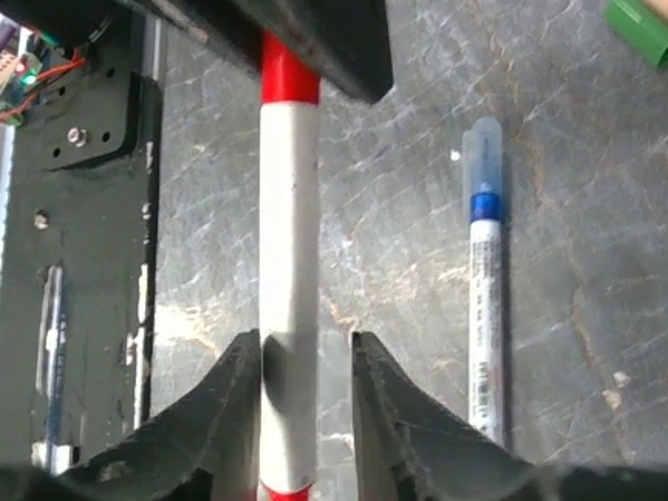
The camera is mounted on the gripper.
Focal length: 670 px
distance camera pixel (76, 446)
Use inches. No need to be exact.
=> Depth: 13 in.
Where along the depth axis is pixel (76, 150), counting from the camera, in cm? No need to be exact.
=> Around 38 cm.
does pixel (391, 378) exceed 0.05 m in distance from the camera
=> yes
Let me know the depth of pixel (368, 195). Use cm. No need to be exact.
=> Depth: 29 cm.
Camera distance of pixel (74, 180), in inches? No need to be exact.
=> It's 15 in away.
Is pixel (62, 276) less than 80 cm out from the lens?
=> yes
